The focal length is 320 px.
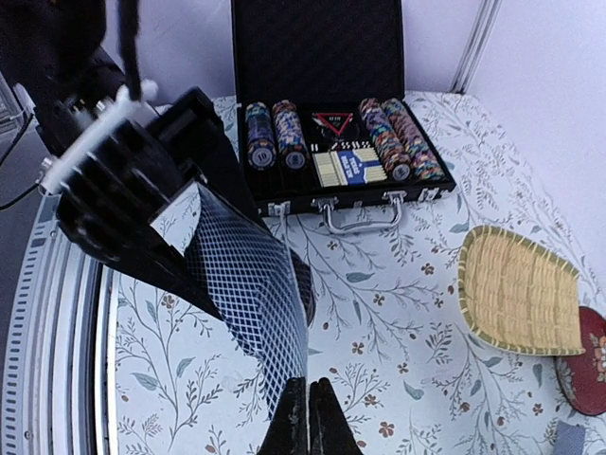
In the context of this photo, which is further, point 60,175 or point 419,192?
point 419,192

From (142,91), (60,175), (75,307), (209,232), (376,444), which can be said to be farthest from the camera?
(75,307)

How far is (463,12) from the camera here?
523mm

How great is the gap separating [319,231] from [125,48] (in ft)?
1.122

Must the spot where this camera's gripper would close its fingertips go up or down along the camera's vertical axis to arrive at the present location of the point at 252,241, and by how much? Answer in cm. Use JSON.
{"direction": "up", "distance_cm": 4.5}

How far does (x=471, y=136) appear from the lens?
0.546 meters

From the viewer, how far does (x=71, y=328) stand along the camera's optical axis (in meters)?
0.302

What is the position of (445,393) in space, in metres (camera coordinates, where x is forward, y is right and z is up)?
(0.292, 0.152, -0.181)

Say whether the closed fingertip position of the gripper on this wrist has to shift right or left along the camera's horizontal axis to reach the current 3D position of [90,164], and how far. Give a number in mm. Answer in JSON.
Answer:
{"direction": "left", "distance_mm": 53}

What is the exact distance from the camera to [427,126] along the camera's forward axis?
1.797ft

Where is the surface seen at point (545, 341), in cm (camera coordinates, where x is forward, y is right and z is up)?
(29.8, 29.3, -14.1)

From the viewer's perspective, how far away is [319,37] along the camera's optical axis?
47.5 cm

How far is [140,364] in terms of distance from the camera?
29.2 cm

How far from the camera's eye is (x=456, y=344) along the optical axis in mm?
325

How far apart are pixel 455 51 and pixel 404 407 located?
2.310ft

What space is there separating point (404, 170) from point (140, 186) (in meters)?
0.413

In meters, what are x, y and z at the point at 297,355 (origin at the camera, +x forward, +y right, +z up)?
(0.104, -0.002, -0.044)

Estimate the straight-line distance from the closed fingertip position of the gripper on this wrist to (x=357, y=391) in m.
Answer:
0.237

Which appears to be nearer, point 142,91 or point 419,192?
point 142,91

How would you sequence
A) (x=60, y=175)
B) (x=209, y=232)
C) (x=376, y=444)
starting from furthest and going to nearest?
(x=376, y=444)
(x=209, y=232)
(x=60, y=175)

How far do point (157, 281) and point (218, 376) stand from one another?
19.3cm

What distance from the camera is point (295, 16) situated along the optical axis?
0.452m

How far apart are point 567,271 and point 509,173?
216 mm

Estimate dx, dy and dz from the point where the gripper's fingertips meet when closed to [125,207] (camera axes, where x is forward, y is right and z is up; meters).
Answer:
(-0.024, -0.045, 0.057)

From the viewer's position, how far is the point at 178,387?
28.3cm

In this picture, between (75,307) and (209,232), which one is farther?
(75,307)

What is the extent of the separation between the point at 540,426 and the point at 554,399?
1.66 inches
